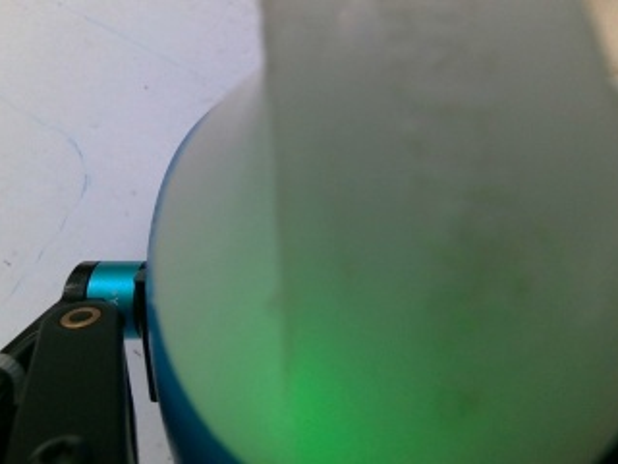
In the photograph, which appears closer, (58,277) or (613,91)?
(58,277)

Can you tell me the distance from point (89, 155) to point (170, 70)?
0.070m

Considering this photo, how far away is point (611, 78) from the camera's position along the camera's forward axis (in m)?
0.275

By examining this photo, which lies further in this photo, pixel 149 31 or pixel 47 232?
pixel 149 31

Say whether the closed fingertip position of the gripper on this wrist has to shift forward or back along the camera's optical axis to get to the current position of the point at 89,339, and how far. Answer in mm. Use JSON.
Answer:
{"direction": "back", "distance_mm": 42}

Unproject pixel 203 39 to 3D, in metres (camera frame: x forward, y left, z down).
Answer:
(0.253, 0.065, -0.118)

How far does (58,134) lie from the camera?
9.18 inches

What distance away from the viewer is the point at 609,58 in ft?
0.921

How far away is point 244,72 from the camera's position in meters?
0.247

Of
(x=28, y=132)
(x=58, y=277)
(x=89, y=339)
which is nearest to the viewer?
(x=89, y=339)

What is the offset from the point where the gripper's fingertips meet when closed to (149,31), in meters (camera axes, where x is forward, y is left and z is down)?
(0.139, 0.101, -0.132)

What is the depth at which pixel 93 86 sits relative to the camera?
24.2cm

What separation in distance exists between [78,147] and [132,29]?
8.4 cm

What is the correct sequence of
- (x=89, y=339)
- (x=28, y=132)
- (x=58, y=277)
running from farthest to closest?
(x=28, y=132) > (x=58, y=277) > (x=89, y=339)

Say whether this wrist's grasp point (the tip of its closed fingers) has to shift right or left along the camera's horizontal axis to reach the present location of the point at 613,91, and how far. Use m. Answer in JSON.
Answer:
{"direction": "right", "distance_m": 0.181}

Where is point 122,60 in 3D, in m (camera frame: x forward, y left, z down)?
(0.247, 0.114, -0.104)

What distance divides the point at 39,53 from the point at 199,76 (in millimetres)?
103

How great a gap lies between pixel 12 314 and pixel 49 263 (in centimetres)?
3.1

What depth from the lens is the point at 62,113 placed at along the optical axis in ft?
0.777

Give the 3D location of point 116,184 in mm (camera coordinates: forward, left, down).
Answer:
(227, 107, -26)

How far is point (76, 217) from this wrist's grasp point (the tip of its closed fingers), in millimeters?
169

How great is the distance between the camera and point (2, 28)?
25.2cm

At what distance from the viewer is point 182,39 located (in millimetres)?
252

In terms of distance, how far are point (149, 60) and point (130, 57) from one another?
13 mm

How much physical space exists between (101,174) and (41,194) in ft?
0.114

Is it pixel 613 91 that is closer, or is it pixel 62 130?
pixel 62 130

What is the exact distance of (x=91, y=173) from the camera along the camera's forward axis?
22.8cm
